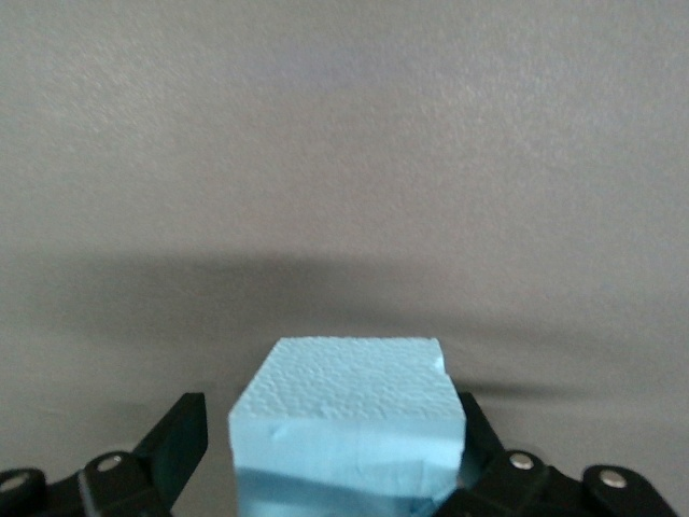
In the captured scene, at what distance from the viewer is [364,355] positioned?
13.8cm

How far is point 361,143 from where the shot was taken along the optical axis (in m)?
0.146

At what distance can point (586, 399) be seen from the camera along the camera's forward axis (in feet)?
0.496

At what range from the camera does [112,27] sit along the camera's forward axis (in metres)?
0.147

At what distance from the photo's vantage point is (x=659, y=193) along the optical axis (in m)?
0.141

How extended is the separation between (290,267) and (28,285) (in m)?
0.104

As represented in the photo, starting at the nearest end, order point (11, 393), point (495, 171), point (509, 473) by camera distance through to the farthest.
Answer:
point (509, 473) → point (495, 171) → point (11, 393)

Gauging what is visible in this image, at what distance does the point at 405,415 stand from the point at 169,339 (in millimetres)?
100

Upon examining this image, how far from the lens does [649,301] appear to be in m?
0.145

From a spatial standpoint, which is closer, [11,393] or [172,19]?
[172,19]

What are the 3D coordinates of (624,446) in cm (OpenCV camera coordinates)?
(10.3, 6.9, 15.2)

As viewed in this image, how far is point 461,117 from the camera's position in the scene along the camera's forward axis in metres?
0.143

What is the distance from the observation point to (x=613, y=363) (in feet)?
0.489

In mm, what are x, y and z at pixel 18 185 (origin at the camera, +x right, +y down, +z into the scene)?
(-125, -28, 157)

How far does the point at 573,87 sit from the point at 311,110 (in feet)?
0.292

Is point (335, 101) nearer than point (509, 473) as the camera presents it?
No

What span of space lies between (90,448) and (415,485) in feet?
0.454

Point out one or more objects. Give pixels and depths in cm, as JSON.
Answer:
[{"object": "block", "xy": [346, 408], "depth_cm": 10.7}]
